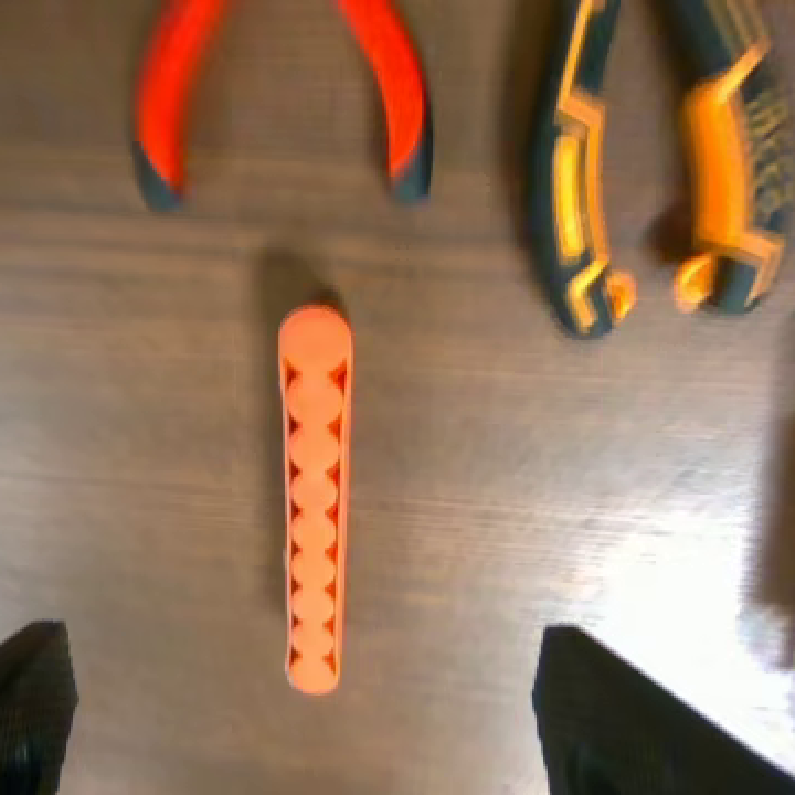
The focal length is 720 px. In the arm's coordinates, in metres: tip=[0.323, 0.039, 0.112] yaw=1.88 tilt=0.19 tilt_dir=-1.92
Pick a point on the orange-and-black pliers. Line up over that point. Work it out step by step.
Orange-and-black pliers: at (407, 122)
Where the gripper would land: (355, 405)
Error right in the picture ≈ 0.010 m
Error up in the picture ≈ 0.072 m
Picture right, in the arm's axes = (cos(yaw), sin(yaw)) = (cos(1.88), sin(1.88)) = (-0.304, 0.953)
Picture up, in the arm's axes = (-sin(yaw), cos(yaw)) = (-0.953, -0.304)
Move = error right × picture right + error up × picture up = 0.010 × (-0.304, 0.953) + 0.072 × (-0.953, -0.304) = (-0.072, -0.012) m
Goal = tip + move = (0.323, 0.039) + (-0.072, -0.012) = (0.251, 0.027) m
Length of the move = √((-0.072)² + (-0.012)²) = 0.073 m
Lined up before the move (within 0.02 m)? 0.073 ≥ 0.02, so no
